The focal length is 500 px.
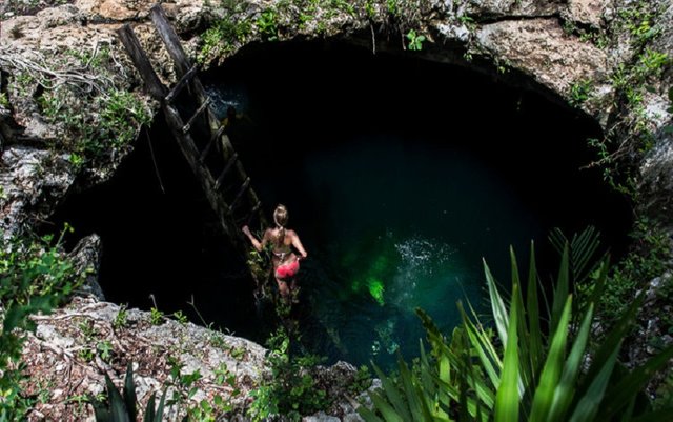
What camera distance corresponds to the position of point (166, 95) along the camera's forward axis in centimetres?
463

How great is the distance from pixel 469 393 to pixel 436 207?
15.8ft

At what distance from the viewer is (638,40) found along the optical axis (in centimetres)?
485

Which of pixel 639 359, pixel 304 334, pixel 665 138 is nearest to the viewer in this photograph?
pixel 639 359

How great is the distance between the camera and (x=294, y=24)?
5441mm

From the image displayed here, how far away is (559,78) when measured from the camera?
16.5ft

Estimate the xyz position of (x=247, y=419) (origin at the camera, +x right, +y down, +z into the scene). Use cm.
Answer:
(-53, 124, 300)

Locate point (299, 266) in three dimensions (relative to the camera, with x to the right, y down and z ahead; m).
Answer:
(-0.46, 0.69, 6.18)

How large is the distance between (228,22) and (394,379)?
3.99 meters

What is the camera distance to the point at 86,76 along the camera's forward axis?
14.7 feet

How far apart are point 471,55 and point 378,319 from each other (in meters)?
3.26

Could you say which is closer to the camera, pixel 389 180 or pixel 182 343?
pixel 182 343

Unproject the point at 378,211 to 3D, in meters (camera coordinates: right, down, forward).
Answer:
(0.58, 0.00, 7.07)

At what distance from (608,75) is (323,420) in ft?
13.8

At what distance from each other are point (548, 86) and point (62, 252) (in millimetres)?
4671

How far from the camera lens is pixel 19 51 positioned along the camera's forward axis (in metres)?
4.52

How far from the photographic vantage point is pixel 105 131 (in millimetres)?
4383

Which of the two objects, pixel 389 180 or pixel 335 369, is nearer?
pixel 335 369

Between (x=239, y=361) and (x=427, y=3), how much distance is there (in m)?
4.15

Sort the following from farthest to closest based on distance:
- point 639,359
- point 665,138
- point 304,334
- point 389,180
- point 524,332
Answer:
point 389,180
point 304,334
point 665,138
point 639,359
point 524,332

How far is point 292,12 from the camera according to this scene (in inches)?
214

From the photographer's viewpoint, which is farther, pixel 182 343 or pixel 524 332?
pixel 182 343

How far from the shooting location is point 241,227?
5.64m
